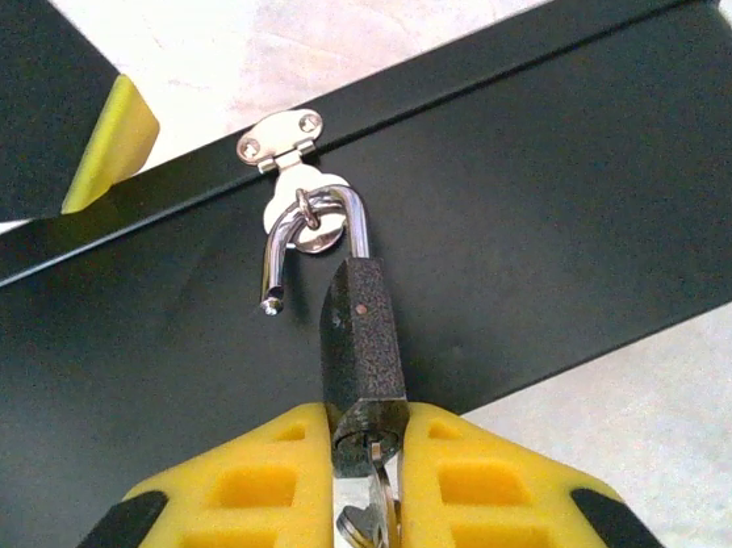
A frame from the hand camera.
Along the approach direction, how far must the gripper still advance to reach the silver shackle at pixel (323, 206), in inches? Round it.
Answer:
2 inches.
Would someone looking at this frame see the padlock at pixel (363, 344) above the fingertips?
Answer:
Yes.
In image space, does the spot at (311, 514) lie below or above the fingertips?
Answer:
The spot at (311, 514) appears below the fingertips in the picture.
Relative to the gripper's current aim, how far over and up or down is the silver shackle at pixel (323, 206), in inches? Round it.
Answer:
Left by 0 inches and up by 1 inch.
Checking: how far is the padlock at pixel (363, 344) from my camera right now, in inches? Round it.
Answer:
3 inches.
